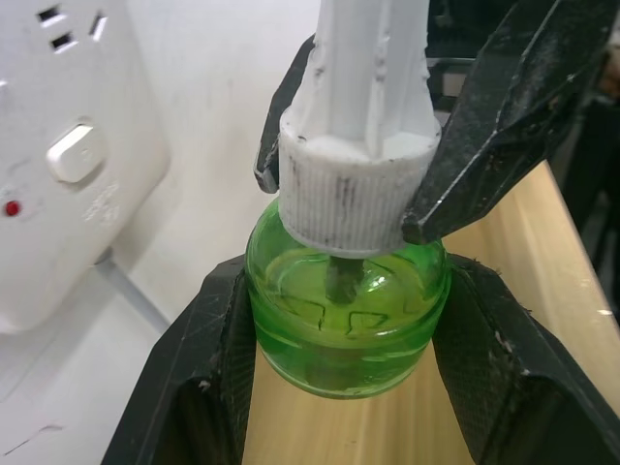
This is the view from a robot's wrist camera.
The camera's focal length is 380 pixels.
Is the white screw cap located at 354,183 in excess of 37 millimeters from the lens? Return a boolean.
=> True
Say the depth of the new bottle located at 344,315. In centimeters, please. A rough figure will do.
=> 7
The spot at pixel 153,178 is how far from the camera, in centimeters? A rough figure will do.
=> 15
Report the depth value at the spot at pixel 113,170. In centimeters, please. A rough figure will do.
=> 13
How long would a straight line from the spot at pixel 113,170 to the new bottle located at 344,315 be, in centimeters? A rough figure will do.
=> 10
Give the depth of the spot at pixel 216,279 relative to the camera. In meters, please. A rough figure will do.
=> 0.08
